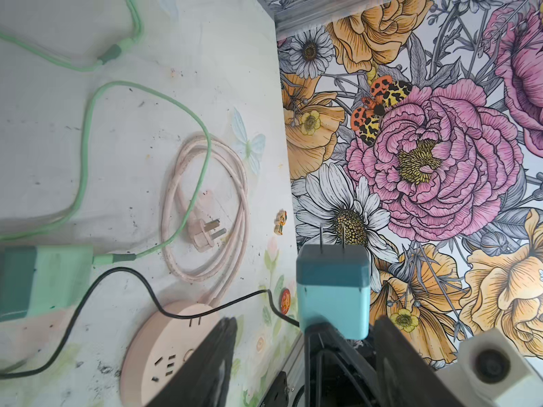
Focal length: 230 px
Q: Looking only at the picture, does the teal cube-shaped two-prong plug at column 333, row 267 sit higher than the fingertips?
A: Yes.
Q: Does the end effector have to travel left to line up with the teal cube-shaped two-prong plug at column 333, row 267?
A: no
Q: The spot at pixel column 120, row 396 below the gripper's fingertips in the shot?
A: Yes.
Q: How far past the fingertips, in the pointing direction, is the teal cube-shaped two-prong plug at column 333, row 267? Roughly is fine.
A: About 3 centimetres.
